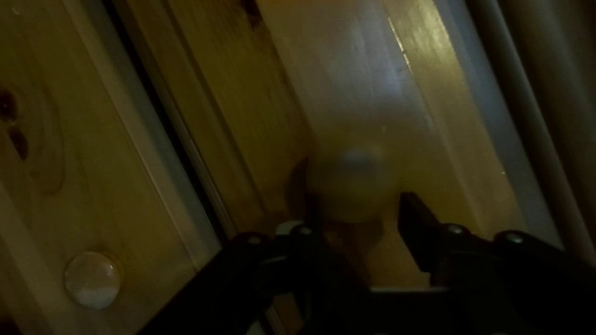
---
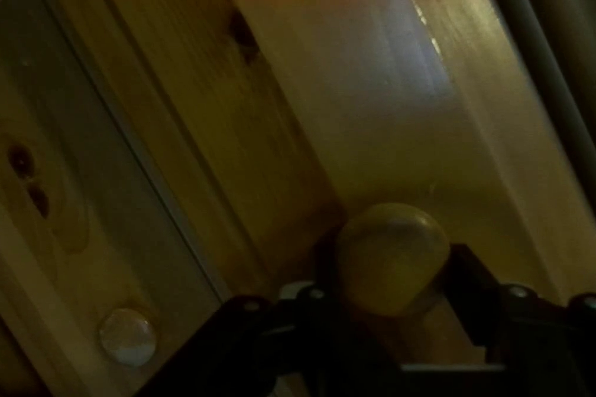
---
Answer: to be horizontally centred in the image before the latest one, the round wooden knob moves right.
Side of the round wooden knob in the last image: right.
